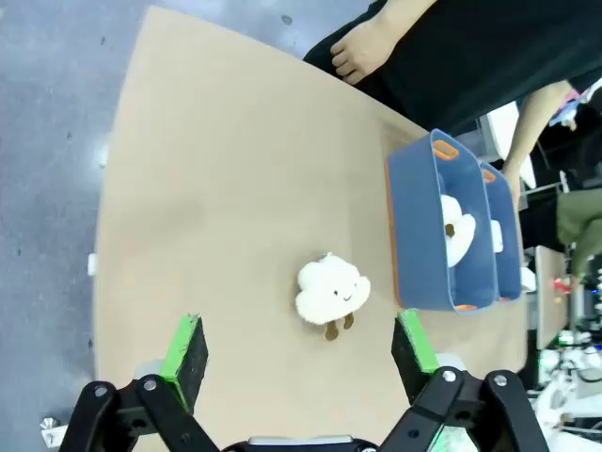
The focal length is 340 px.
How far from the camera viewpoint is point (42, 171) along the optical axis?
86.0cm

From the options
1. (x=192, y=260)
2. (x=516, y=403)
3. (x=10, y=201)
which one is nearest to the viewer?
(x=516, y=403)

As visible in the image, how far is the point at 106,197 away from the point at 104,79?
1068 mm

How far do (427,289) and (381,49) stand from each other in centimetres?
39.3

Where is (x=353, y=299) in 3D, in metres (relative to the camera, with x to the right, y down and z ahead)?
(0.060, 0.079, 0.381)

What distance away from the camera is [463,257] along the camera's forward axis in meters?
0.592

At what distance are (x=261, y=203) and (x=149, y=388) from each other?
0.949 ft

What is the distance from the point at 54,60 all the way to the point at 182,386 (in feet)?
4.431

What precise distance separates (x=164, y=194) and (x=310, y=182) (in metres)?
0.186

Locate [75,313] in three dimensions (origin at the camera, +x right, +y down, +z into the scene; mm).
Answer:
(-689, 251, 866)

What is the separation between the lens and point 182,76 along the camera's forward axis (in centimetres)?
33.5

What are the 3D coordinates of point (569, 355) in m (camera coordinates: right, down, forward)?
(1.513, 0.699, 1.397)

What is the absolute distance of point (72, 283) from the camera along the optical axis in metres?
0.877

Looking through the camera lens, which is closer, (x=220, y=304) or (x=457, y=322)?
(x=220, y=304)

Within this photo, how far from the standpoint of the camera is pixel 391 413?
0.449 metres

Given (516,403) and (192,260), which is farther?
(192,260)

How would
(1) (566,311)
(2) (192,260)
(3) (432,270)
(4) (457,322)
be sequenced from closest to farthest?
(2) (192,260)
(3) (432,270)
(4) (457,322)
(1) (566,311)

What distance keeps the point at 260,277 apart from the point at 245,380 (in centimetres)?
11.0

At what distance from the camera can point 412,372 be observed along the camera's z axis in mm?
117

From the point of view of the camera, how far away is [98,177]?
0.977 m

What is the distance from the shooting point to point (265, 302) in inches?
13.94

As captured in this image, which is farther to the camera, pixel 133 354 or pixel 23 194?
pixel 23 194

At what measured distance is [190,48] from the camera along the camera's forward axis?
346 millimetres
